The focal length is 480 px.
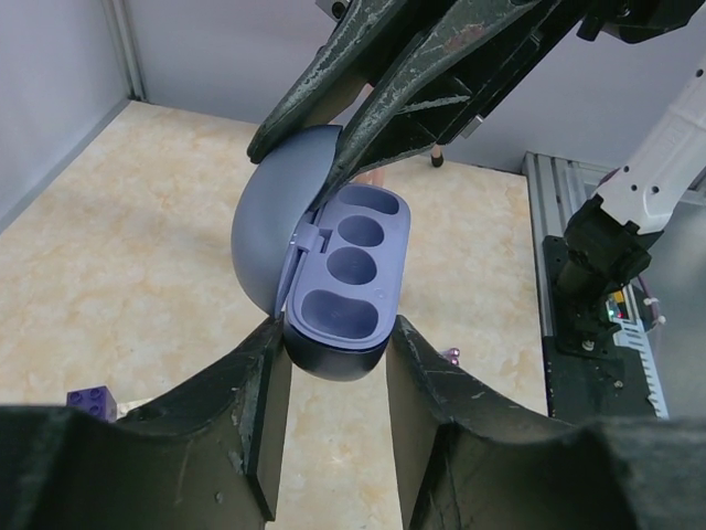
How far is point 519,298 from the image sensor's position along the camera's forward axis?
62.8 centimetres

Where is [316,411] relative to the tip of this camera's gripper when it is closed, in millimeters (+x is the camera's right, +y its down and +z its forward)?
(-33, 132, 345)

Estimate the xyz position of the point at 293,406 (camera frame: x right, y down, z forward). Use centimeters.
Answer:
(-6.2, 14.8, 49.5)

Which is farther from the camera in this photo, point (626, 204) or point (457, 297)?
point (457, 297)

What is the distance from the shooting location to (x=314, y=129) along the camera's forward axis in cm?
12.9

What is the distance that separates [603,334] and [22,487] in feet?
2.142

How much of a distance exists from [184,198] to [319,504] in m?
0.456

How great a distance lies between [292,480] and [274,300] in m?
0.379

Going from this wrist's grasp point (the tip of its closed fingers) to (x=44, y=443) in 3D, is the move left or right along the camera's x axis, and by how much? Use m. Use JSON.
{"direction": "left", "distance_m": 0.016}

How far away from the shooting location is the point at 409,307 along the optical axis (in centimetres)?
59.8

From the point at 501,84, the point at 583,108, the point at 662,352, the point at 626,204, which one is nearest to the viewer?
the point at 501,84

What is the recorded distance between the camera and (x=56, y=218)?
63.2cm

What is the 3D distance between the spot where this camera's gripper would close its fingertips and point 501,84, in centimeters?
10.2

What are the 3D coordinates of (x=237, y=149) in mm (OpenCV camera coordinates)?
(-190, -189, 776)

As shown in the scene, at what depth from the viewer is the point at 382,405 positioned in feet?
1.664

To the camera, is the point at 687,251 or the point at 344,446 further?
the point at 687,251

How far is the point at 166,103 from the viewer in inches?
35.30

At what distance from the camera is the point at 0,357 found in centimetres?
49.1

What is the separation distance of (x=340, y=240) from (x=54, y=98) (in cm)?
76.4

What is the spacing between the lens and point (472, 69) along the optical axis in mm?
162

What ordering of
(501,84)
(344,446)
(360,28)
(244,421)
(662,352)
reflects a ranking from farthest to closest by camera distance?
(662,352), (344,446), (501,84), (360,28), (244,421)

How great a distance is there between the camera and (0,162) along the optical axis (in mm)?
623

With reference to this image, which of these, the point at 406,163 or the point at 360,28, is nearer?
the point at 360,28

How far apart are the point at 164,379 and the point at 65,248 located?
244mm

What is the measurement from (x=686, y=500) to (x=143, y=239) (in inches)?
26.27

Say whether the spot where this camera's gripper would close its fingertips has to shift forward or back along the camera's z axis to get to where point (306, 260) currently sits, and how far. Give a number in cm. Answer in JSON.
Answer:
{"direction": "back", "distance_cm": 2.6}

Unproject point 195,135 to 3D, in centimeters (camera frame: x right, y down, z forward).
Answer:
(-26.4, -21.8, 78.9)
